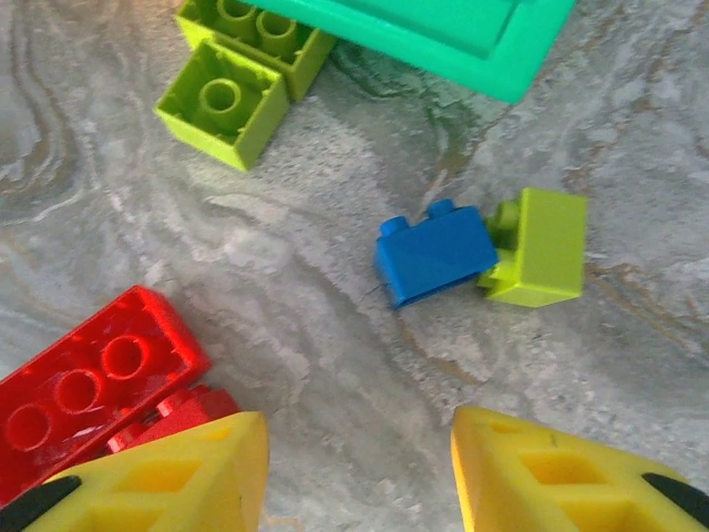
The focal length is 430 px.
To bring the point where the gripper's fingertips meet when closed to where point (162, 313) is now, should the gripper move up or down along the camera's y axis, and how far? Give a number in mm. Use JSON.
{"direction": "up", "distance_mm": 21}

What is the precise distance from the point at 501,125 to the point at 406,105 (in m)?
0.038

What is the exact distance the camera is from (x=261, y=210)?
0.161 meters

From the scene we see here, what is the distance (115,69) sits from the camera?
0.172m

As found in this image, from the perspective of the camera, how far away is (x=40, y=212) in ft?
0.522

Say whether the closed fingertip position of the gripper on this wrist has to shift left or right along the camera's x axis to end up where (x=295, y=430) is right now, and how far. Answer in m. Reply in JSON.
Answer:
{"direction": "left", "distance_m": 0.022}

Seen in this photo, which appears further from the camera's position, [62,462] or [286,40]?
[286,40]

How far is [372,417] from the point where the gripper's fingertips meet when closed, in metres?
0.056

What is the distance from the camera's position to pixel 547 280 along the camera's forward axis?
0.126 metres

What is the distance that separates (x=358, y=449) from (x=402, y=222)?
7.7 cm

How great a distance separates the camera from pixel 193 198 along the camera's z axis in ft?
0.530

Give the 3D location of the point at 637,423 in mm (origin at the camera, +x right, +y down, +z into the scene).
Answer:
(97, 55, 148)

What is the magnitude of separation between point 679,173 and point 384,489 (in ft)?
0.534

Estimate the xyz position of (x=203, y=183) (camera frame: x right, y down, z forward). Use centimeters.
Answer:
(-5.8, -3.1, 16.3)

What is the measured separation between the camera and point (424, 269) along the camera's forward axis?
0.413 feet

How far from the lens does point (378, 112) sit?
0.170 metres

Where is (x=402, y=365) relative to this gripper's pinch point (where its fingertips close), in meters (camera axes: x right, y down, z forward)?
(0.015, -0.001, 0.058)

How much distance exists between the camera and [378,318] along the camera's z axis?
15.4cm

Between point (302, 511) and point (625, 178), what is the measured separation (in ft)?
0.555

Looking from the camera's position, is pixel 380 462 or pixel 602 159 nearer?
pixel 380 462

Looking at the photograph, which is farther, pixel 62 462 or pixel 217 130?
pixel 217 130

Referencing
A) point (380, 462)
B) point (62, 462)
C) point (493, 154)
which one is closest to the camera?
point (62, 462)

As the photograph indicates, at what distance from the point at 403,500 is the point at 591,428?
2.71 inches

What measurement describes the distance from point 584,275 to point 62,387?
0.176 metres

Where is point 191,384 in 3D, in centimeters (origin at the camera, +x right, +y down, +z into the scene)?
(-5.4, 3.8, 14.0)

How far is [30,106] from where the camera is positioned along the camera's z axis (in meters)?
0.168

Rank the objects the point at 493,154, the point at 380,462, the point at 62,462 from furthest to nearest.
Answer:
the point at 493,154 → the point at 380,462 → the point at 62,462
